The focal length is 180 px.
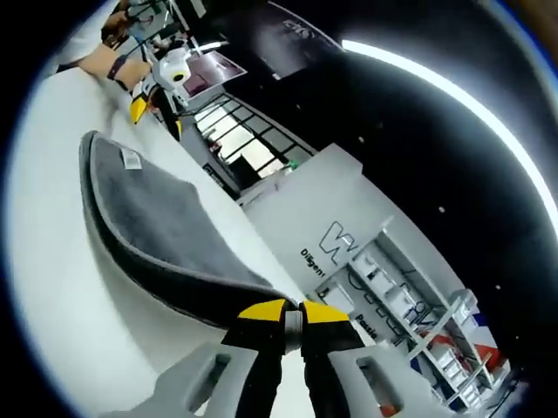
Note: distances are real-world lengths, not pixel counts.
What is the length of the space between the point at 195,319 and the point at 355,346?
0.536 feet

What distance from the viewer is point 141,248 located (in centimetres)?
14.0

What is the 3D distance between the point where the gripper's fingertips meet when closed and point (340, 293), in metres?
2.199

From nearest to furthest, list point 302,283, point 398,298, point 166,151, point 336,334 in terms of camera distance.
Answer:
1. point 336,334
2. point 166,151
3. point 398,298
4. point 302,283

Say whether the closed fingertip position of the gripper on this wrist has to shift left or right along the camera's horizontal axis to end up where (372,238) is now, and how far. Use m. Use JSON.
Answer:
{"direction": "right", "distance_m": 0.946}

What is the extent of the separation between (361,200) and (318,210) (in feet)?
2.388

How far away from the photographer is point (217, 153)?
7.800 feet

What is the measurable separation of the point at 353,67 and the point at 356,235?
94.10 inches

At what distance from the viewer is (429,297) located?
1830 mm

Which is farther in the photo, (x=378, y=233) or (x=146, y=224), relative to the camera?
(x=378, y=233)

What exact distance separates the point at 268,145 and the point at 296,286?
13.343 feet

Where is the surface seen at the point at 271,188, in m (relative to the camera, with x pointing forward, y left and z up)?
(2.844, 0.294, 0.454)

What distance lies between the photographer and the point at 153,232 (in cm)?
17.3

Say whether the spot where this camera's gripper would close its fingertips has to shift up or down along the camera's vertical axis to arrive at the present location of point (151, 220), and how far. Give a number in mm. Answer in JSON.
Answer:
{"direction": "up", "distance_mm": 51}

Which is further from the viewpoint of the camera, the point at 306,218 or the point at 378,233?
the point at 306,218

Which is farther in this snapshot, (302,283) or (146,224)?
(302,283)

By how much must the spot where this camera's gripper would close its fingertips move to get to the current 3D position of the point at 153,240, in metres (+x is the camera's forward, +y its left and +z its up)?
(0.036, 0.166, 0.029)

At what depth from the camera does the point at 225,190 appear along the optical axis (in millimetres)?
2630

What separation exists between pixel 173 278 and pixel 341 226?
110.06 inches

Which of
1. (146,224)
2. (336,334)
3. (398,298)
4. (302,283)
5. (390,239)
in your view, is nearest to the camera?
(336,334)

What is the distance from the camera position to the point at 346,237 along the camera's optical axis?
269.9cm

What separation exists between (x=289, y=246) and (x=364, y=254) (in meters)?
1.153

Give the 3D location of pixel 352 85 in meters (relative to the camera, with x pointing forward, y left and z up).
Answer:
(1.862, -0.820, 1.742)

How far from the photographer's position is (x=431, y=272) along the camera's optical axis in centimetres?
218.2

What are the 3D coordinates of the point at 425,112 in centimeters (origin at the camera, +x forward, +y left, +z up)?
(130.7, -142.1, 110.9)

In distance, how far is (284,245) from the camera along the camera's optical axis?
280.5 centimetres

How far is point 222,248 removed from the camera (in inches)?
14.39
